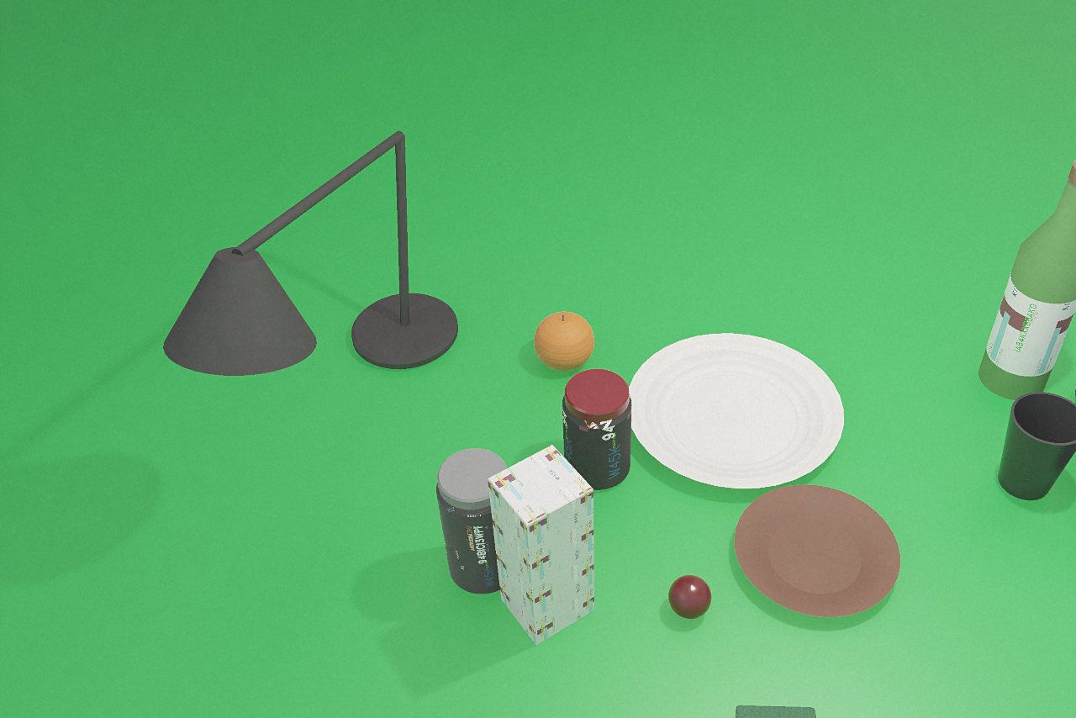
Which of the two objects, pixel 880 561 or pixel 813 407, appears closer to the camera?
pixel 880 561

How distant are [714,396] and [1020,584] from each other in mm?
388

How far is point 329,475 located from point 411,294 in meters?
0.304

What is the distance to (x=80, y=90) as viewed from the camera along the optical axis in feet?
6.261

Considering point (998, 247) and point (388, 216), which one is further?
point (388, 216)

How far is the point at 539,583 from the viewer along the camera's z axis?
1000mm

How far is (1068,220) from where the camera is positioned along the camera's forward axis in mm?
1126

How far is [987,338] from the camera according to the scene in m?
1.355

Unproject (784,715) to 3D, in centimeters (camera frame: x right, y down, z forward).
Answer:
(22.1, 31.8, 96.8)

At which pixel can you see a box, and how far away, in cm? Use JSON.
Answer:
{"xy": [544, 542], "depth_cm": 96.5}

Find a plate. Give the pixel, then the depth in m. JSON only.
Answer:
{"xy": [817, 551], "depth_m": 1.128}

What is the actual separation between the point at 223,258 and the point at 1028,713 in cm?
84.7

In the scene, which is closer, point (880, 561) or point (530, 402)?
point (880, 561)

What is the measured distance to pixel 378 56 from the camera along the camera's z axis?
1952 millimetres

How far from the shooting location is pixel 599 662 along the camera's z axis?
41.29 inches

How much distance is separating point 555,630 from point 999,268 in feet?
2.663

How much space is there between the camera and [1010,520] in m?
1.151

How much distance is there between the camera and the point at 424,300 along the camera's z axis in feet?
4.677

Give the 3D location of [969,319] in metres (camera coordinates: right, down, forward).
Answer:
(0.550, -0.050, 1.381)
